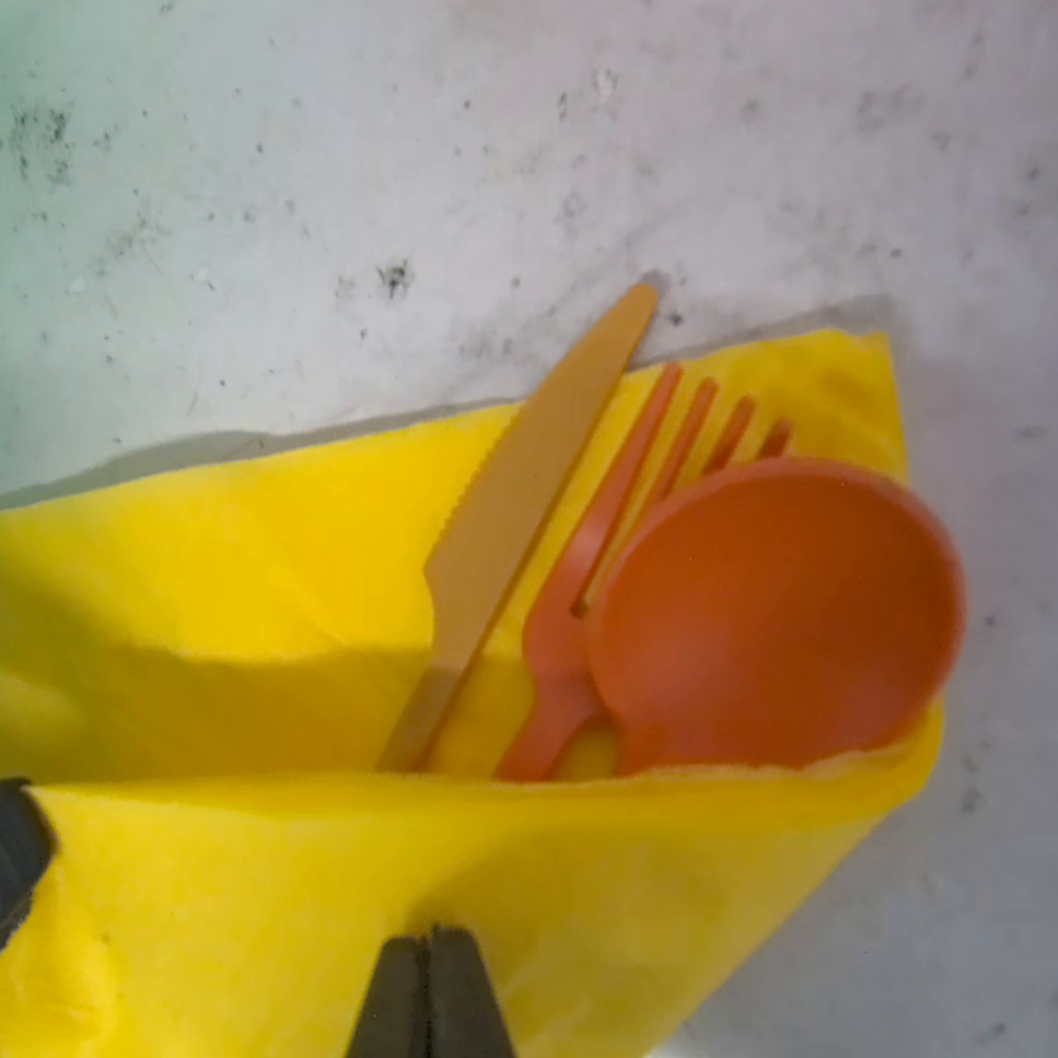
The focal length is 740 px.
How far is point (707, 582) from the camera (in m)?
0.101
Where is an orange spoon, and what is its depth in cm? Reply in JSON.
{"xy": [779, 608], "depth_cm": 9.8}
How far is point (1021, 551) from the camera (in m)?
0.093
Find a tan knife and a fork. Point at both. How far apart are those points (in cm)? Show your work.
Tan knife: at (516, 485), depth ≈ 11.5 cm
Fork: at (554, 636), depth ≈ 11.2 cm
Difference across the image ≈ 2.2 cm
Depth difference = 11.5 − 11.2 = 0.3 cm
Distance = √(difference across the image² + depth difference²) = √(2.2² + 0.3²) = 2.2 cm
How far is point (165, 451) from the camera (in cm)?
14.9
